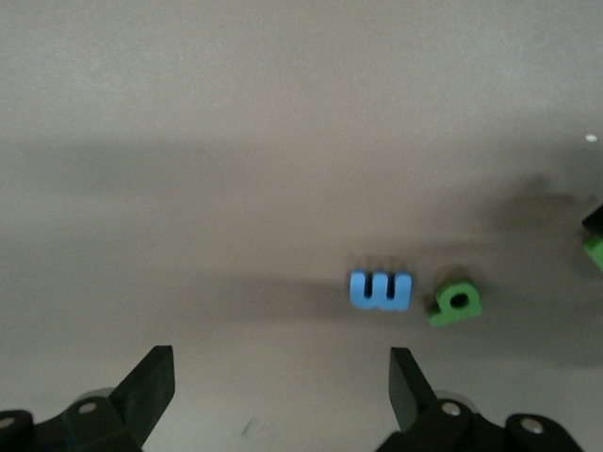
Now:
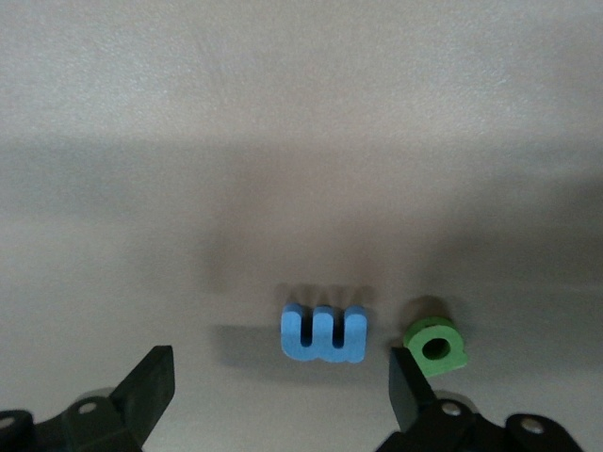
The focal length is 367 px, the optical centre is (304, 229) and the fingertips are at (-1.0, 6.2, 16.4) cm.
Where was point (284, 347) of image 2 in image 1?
[351, 299]
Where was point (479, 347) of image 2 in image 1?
[492, 300]
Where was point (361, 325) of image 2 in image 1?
[406, 283]
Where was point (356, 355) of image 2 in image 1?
[403, 305]
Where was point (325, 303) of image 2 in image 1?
[381, 268]
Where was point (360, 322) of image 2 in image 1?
[406, 281]
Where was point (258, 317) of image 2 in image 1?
[333, 277]
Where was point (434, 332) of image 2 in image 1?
[458, 289]
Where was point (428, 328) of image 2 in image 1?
[454, 285]
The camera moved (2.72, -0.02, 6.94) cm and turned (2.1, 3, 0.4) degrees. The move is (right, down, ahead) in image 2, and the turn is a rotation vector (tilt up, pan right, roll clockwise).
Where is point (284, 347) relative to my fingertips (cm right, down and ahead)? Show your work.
Match in image 1: (351, 299)
Lens distortion: small
Without the rotation = (351, 299) rotated by (-2.1, -3, -0.4) degrees = (332, 312)
Shift in x = 332 - 284 = 48 px
Pixels from centre = 332 - 304 = 28 px
Depth = (focal length × move right - pixels from centre × move ahead) / shift = (367 × 2.72 - 28 × 6.94) / 48 = (998.24 - 194.32) / 48 = 803.92 / 48 = 16.7 cm
Right of the camera = (x - centre x) × depth / focal length = (284 - 304) × 16.7 / 367 = -0.9 cm
Down from the camera = (y - centre y) × depth / focal length = (347 - 229) × 16.7 / 367 = 5.4 cm
Offset = (right, down, depth) - fingertips = (-0.9, 5.4, 16.7) - (-1.0, 6.2, 16.4) = (0.1, -0.8, 0.3) cm
Between the fingers? yes
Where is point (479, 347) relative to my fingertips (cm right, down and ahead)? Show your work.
Match in image 1: (492, 300)
Lens distortion: small
Without the rotation = (492, 300) rotated by (-2.1, -3, -0.4) degrees = (470, 311)
Shift in y = 311 - 347 = -36 px
Pixels from centre = 311 - 229 = 82 px
Depth = (focal length × move down - pixels from centre × move ahead) / shift = (367 × (-0.02) - 82 × 6.94) / (-36) = (-7.34 - 569.08) / (-36) = -576.42 / (-36) = 16.0 cm
Right of the camera = (x - centre x) × depth / focal length = (479 - 304) × 16.0 / 367 = 7.6 cm
Down from the camera = (y - centre y) × depth / focal length = (347 - 229) × 16.0 / 367 = 5.1 cm
Offset = (right, down, depth) - fingertips = (7.6, 5.1, 16.0) - (-1.0, 6.2, 16.4) = (8.6, -1.1, -0.4) cm
Between the fingers? no
